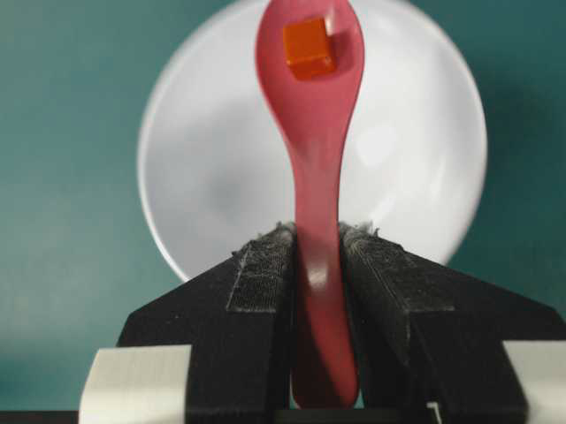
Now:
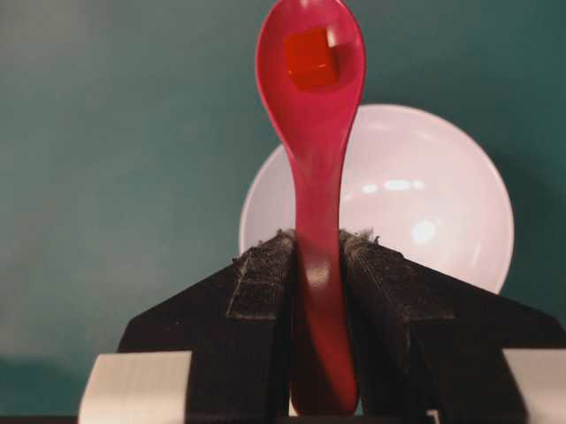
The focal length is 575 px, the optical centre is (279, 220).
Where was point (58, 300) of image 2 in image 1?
out of view
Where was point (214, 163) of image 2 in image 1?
[123, 93]
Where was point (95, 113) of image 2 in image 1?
out of view
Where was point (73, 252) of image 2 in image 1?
out of view
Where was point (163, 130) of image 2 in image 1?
[62, 57]
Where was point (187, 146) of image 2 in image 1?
[90, 74]
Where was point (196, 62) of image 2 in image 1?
out of view
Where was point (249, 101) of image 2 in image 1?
[164, 15]
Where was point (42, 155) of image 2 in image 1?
out of view
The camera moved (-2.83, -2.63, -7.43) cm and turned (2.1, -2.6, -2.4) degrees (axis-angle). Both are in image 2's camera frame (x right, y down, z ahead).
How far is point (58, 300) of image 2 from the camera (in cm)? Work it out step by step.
In image 1: out of view, so can't triangulate
Depth by eye ~ 44.9 cm
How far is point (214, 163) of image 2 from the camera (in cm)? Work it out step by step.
In image 1: (123, 93)
Lens distortion: small
Without the rotation = (123, 93) rotated by (-2.1, 2.6, 2.4) degrees = (157, 110)
Parallax in x = 157 - 214 = -57 px
Pixels from centre = 157 - 279 = -122 px
Depth = (focal length * move right - pixels from centre * move ahead) / parallax = (575 * (-2.83) - (-122) * (-7.43)) / (-57) = (-1627.25 - 906.46) / (-57) = -2533.71 / (-57) = 44.5 cm
